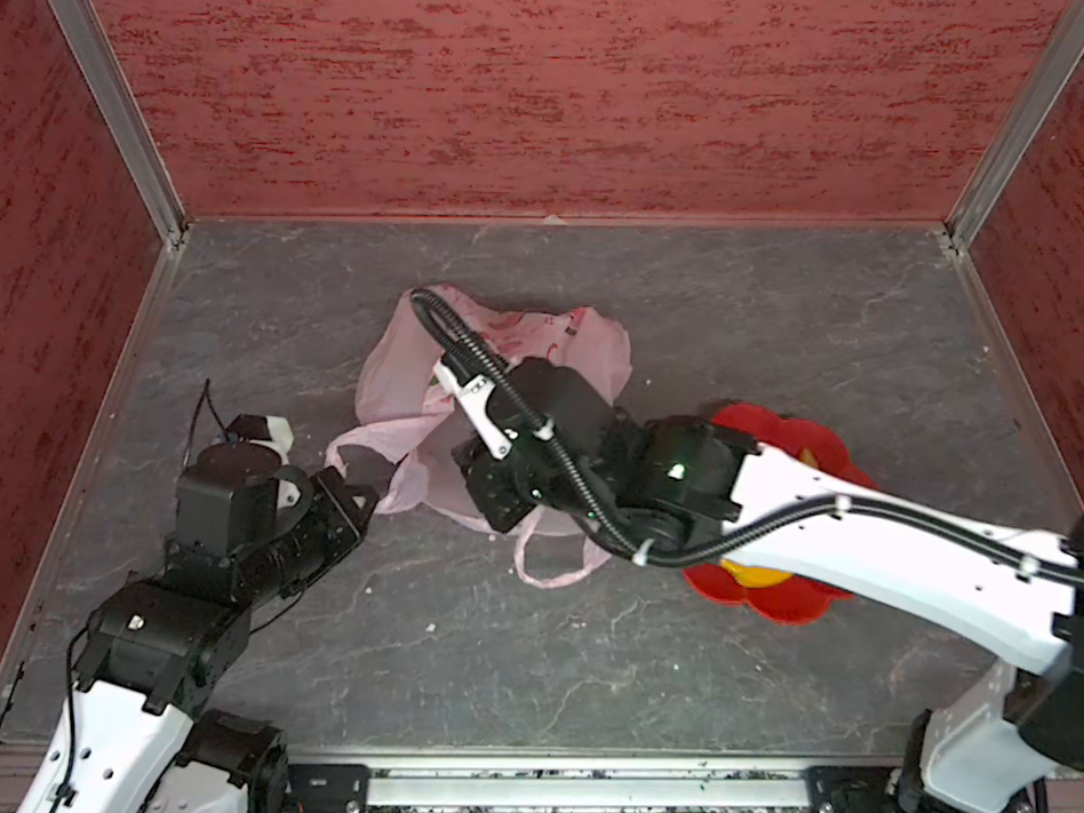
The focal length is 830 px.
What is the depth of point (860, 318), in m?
1.136
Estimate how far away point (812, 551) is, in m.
0.492
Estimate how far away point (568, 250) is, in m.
1.206
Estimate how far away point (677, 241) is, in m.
1.225
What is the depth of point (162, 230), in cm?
125.3
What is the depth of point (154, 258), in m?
1.254
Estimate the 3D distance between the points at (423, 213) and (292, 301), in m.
0.247
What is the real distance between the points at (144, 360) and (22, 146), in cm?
32.1
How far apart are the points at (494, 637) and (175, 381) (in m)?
0.525
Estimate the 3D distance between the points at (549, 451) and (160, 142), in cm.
89.9
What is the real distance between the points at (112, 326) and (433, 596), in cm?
59.5
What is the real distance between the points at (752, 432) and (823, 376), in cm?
59.9
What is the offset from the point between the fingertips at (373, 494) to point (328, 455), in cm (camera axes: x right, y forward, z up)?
-3.4, -3.0, 4.2
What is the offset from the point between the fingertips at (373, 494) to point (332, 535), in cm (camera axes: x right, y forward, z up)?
-1.4, -10.2, -1.0
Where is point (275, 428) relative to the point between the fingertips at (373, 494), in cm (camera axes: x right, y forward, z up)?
-7.5, -5.3, 7.0
